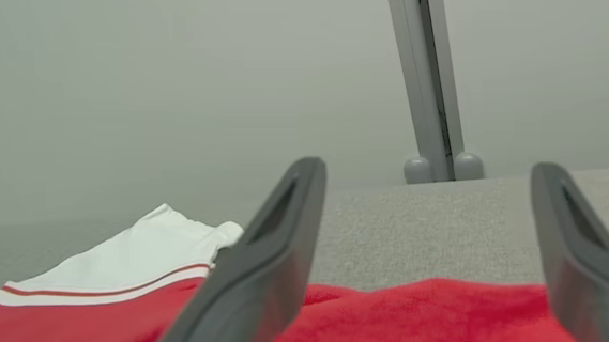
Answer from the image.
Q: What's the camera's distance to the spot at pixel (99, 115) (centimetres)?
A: 85.2
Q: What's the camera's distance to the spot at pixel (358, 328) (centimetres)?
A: 25.9
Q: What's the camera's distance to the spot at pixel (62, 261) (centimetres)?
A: 46.3
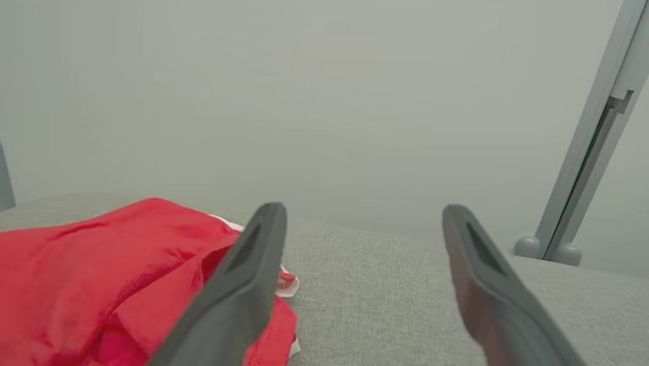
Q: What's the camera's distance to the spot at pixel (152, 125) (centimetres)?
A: 72.3
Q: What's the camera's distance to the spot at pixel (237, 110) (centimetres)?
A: 68.2
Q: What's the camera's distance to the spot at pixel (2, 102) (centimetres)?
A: 76.8
